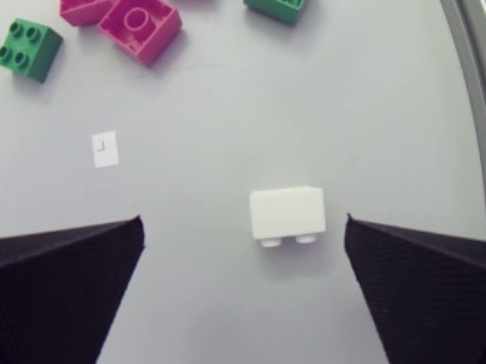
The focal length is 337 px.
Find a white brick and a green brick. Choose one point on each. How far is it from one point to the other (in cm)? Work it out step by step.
White brick: pixel (284, 213), depth ≈ 14.1 cm
Green brick: pixel (28, 49), depth ≈ 16.2 cm
Offset in the image plane ≈ 16.5 cm
Depth offset = 16.2 - 14.1 = 2.1 cm
Straight-line distance = √(offset in the image plane² + depth offset²) = √(16.5² + 2.1²) = 16.6 cm
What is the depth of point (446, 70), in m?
0.18
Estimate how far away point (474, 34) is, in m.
0.16
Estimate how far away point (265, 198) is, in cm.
14.2
